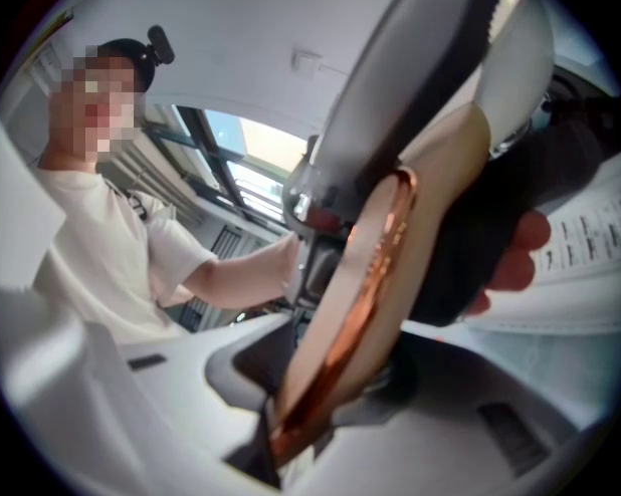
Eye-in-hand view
Prompt: Please identify which of the spot at pixel (242, 177) and the spot at pixel (174, 191) is nearest the camera.
Response: spot at pixel (242, 177)

Prompt: Would the spot at pixel (199, 217) be farther from the viewpoint than the spot at pixel (216, 127)? Answer yes or no.
Response: Yes

Prompt: How distant is the spot at pixel (174, 191) from the spot at pixel (249, 131) (centimetres)? Roughly is fine. Leave out the unit.
Response: 376

Prompt: Length of the straight line joining the spot at pixel (280, 228) and the spot at pixel (242, 177) (centimetres)? Roughly is fine. Leave out the unit.
Response: 164

Prompt: Find which of the spot at pixel (280, 228) and the spot at pixel (249, 131) lies farther from the camera.
Response: spot at pixel (280, 228)

Prompt: What distance is the spot at pixel (186, 186) from the camera at (centimetres)? Roughly is fine. Leave out the unit.
Response: 333

